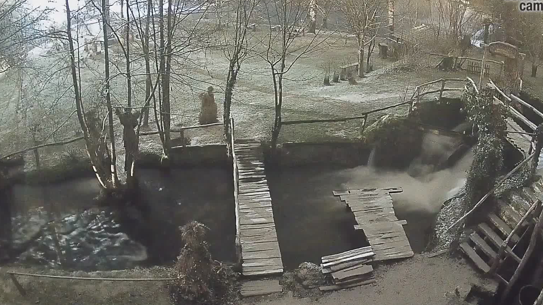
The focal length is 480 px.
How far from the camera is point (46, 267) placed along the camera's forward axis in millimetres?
10758

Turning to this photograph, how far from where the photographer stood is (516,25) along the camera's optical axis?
631 inches

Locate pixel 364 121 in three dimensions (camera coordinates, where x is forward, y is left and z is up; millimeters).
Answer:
(16666, -3199, 1083)

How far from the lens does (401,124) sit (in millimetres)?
16235

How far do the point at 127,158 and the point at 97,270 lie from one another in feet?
12.6

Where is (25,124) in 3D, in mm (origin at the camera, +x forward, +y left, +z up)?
(15204, 7951, 911)

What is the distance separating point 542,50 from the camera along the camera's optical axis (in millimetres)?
15550

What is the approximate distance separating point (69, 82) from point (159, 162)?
360 centimetres

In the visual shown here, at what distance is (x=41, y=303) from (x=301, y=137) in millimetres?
9745

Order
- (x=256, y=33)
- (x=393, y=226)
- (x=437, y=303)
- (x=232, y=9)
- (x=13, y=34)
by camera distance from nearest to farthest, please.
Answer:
(x=437, y=303) → (x=393, y=226) → (x=13, y=34) → (x=232, y=9) → (x=256, y=33)

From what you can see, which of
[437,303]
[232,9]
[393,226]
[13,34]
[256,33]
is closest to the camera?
[437,303]

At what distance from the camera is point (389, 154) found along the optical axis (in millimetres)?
15719

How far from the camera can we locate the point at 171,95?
16.6 m

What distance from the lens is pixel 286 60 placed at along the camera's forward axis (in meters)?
24.3

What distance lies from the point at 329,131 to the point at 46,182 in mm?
9235

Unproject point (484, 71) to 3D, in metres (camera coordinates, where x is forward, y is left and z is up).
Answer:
(18.20, -7.93, 3.04)

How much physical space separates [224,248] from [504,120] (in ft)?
23.4

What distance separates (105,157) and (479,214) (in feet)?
32.8

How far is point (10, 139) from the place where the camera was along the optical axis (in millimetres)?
14851

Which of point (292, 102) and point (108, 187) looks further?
point (292, 102)

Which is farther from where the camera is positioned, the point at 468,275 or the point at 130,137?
the point at 130,137

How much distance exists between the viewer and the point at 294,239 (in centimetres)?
1172
